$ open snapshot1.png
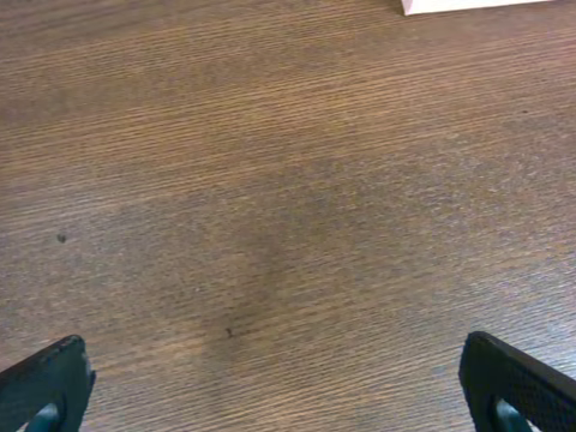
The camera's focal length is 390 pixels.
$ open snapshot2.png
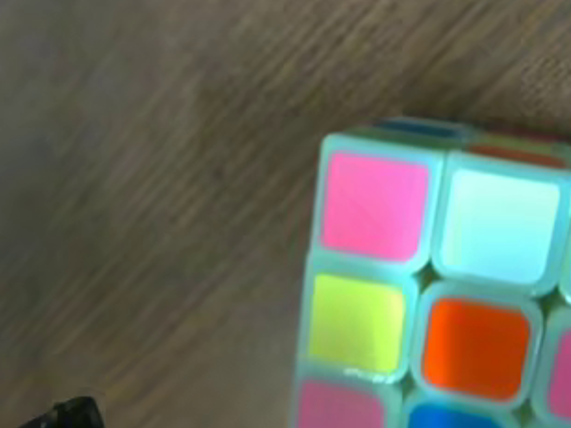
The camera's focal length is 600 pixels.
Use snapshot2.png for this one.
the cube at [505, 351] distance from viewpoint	8.4cm
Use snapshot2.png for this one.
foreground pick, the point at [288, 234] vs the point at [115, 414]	the point at [288, 234]
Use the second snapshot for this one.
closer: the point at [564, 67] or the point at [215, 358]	the point at [564, 67]
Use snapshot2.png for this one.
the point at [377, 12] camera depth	13.8cm
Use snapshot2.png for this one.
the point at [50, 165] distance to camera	18.3cm
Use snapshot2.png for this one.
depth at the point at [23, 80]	18.1cm
